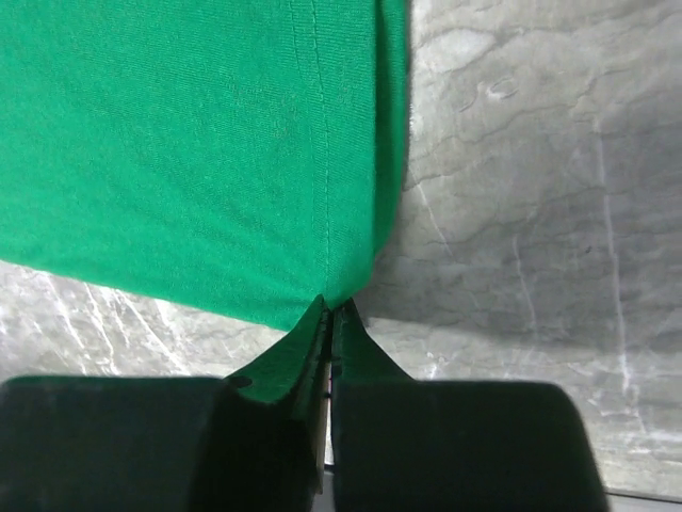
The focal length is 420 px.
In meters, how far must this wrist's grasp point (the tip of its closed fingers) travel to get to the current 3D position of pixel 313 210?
0.04

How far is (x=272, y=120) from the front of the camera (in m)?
0.12

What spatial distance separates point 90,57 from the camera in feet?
0.42

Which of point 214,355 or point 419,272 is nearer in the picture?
point 419,272

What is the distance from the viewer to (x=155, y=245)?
0.17 m

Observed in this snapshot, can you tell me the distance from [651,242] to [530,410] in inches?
3.64

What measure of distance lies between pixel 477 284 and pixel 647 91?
64 mm

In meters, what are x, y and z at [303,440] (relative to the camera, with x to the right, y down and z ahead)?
(-0.007, 0.027, 0.061)

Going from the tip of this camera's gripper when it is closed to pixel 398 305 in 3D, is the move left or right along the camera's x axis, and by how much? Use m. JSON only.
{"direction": "right", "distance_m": 0.022}

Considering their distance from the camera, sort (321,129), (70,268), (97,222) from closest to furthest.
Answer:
(321,129) → (97,222) → (70,268)

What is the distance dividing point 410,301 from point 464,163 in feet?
0.17

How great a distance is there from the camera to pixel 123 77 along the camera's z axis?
0.421ft

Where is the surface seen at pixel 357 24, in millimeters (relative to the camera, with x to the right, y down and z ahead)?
(2, -52, 94)

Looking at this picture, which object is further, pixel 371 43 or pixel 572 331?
pixel 572 331

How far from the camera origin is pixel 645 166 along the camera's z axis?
0.09 meters

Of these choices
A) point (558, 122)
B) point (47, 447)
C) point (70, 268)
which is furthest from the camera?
point (70, 268)

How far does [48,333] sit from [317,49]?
0.27 m

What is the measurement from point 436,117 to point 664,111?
0.154ft

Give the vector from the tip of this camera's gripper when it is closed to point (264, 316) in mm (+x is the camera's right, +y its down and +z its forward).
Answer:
(-29, 7, 22)

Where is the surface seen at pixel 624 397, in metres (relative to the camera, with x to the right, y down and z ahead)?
(0.087, 0.045, 0.131)

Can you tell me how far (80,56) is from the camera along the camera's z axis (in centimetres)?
12.9

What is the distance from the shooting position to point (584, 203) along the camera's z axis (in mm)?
101

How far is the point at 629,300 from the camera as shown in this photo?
0.367ft

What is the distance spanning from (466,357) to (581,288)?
0.05 meters

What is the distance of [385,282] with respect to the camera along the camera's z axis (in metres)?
0.14

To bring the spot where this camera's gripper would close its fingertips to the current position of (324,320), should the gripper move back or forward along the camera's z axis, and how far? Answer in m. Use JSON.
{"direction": "back", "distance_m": 0.032}

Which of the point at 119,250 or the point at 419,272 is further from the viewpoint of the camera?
the point at 119,250
